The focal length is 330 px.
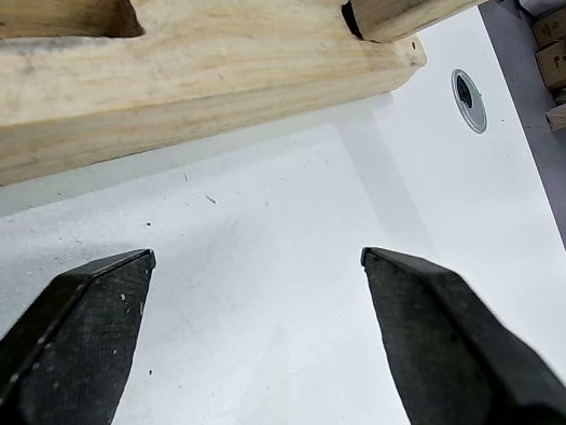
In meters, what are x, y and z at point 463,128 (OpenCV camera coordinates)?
(0.143, -0.066, 0.279)

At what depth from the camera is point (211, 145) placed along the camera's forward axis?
4.94 inches

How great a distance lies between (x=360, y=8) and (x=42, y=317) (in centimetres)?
16.5

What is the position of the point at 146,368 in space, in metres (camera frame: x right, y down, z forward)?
(-0.040, 0.045, 0.090)

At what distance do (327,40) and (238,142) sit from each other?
0.181 ft

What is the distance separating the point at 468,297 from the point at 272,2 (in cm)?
11.6

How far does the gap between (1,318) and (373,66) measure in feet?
0.553

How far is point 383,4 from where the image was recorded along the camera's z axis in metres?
0.147

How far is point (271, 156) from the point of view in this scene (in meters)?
0.143

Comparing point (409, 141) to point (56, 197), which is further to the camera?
point (409, 141)

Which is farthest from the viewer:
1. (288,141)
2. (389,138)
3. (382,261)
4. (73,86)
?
(389,138)

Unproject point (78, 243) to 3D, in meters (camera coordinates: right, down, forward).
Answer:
(-0.058, 0.009, 0.088)

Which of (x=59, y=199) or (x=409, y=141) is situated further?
(x=409, y=141)

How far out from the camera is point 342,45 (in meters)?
0.148

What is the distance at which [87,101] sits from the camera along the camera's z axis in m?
0.071

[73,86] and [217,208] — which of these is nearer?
[73,86]

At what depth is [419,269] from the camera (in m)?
0.075

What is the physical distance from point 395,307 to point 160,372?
6.9cm

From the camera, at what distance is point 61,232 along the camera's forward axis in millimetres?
87

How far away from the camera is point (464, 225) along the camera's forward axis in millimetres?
238

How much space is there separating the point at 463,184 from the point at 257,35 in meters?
0.202

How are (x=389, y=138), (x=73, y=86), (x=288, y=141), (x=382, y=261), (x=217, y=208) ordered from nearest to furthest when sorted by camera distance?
(x=73, y=86)
(x=382, y=261)
(x=217, y=208)
(x=288, y=141)
(x=389, y=138)

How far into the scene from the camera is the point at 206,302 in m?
0.107
